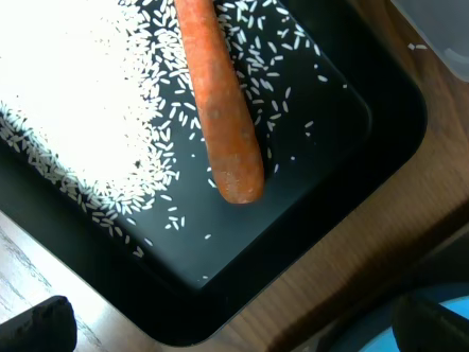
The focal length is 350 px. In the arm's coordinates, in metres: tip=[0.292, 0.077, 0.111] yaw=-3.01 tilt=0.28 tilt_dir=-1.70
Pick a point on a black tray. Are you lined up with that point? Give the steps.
Black tray: at (180, 303)
Where the gripper would land: (215, 210)
Error right in the image ≈ -0.022 m
Error up in the image ≈ -0.061 m
Image right, in the arm's axes = (cos(yaw), sin(yaw)) = (cos(-3.01), sin(-3.01)) = (-0.991, -0.131)
Image up, in the arm's axes = (-sin(yaw), cos(yaw)) = (0.131, -0.991)
Move = error right · image right + error up · image up = -0.022 · (-0.991, -0.131) + (-0.061) · (0.131, -0.991) = (0.014, 0.063) m
Goal = tip + move = (0.292, 0.077) + (0.014, 0.063) = (0.306, 0.140) m
Distance to move = √(0.014² + 0.063²) = 0.065 m
Lined up (within 0.02 m)? 0.065 ≥ 0.02, so no
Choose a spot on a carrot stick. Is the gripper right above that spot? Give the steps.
Carrot stick: at (235, 158)
Where the gripper would land: (215, 210)
Error right in the image ≈ 0.009 m
Error up in the image ≈ 0.034 m
Image right, in the arm's axes = (cos(yaw), sin(yaw)) = (cos(-3.01), sin(-3.01)) = (-0.991, -0.131)
Image up, in the arm's axes = (-sin(yaw), cos(yaw)) = (0.131, -0.991)
Move = error right · image right + error up · image up = 0.009 · (-0.991, -0.131) + 0.034 · (0.131, -0.991) = (-0.004, -0.035) m
Goal = tip + move = (0.292, 0.077) + (-0.004, -0.035) = (0.288, 0.042) m
Distance to move = √((-0.004)² + (-0.035)²) = 0.035 m
Lined up (within 0.02 m)? 0.035 ≥ 0.02, so no
